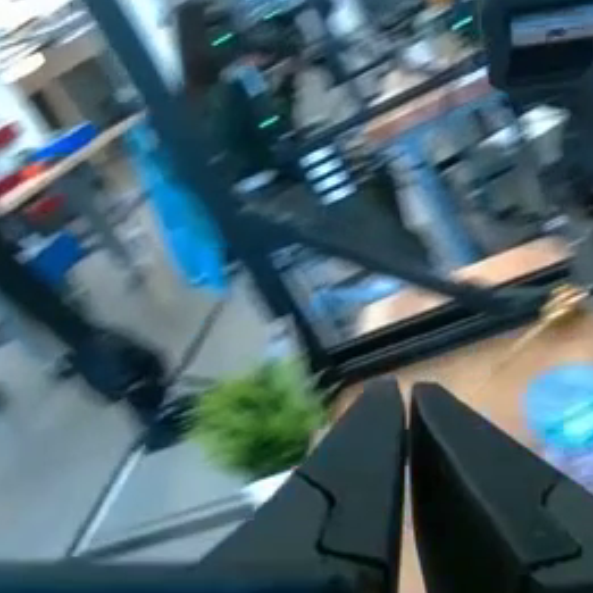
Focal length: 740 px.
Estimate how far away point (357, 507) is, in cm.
6.8
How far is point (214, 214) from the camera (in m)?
0.770
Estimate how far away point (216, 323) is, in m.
3.774
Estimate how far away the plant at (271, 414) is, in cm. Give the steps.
True span ≈ 10.3 cm
Endpoints: (205, 448), (315, 393)
Span in the image = √((315 - 205)² + (448 - 393)²) = 123 px
Distance = focal length · true span / span in the image = 740 · 10.3 / 123 = 62.0 cm
